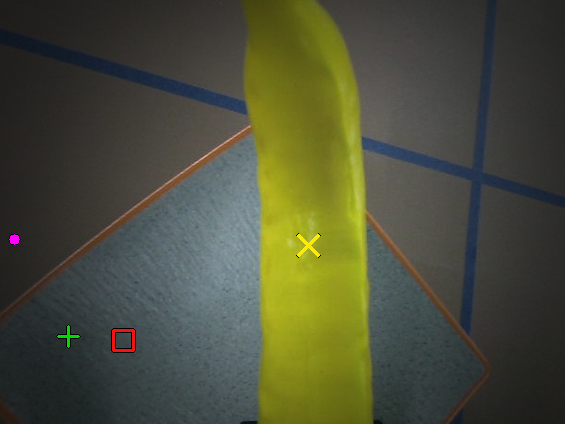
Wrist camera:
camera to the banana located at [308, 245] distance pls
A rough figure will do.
The depth is 14 cm.

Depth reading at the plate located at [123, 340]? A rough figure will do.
Maybe 23 cm.

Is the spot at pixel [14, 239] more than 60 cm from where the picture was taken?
No

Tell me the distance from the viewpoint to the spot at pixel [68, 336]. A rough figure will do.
Around 22 cm.

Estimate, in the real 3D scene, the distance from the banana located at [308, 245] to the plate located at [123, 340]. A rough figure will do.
Best guess: 14 cm.

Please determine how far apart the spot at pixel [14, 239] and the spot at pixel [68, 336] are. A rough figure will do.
9 cm

